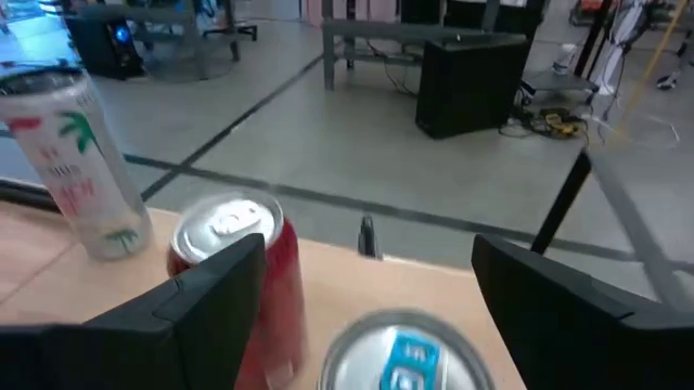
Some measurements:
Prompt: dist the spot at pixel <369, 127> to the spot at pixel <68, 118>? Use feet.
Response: 7.3

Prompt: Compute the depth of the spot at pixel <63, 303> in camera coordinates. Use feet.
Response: 0.9

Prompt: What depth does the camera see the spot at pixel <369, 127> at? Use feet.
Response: 7.9

